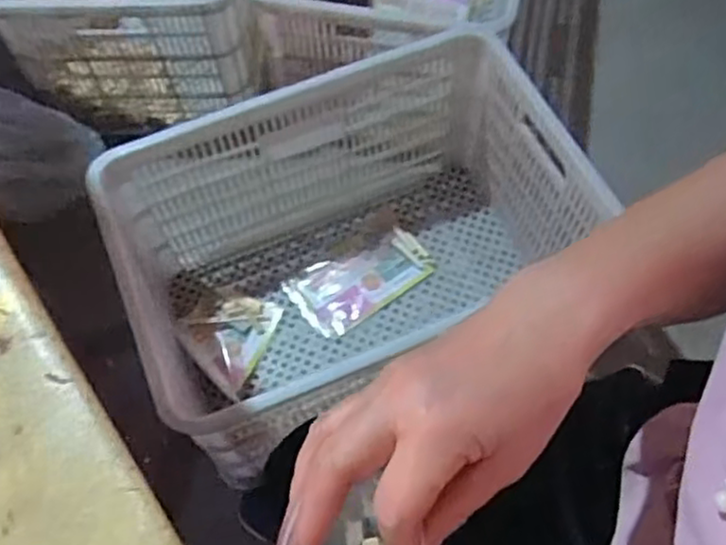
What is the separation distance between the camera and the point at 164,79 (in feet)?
4.463

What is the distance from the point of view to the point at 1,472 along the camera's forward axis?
1.188 feet

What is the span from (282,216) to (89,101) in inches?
17.10

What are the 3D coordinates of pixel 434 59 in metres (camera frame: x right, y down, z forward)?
(0.112, -0.333, 1.138)

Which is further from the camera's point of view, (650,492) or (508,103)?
(508,103)

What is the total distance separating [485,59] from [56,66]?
745 millimetres

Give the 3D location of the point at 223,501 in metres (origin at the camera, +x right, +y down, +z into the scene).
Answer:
(-0.206, 0.338, 1.072)

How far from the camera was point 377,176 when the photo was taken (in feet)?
4.308

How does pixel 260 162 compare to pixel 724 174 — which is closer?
pixel 724 174

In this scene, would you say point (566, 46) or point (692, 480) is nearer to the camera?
point (692, 480)

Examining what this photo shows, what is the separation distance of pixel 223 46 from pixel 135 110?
0.217 meters

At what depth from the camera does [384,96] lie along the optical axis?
1.164 meters

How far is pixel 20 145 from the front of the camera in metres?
1.156

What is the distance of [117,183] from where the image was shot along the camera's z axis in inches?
40.79

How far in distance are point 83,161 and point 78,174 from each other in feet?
0.089

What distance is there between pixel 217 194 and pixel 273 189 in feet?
0.338

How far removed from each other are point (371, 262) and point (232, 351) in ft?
0.934

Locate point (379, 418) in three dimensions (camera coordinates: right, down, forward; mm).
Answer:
(7, 60, 300)

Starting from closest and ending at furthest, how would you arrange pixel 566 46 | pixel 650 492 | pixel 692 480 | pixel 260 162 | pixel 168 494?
pixel 692 480
pixel 650 492
pixel 168 494
pixel 260 162
pixel 566 46

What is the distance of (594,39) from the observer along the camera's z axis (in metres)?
1.616

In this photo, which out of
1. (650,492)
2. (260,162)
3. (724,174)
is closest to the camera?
(724,174)

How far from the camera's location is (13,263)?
420 millimetres

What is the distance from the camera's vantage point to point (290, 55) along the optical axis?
1.299 m
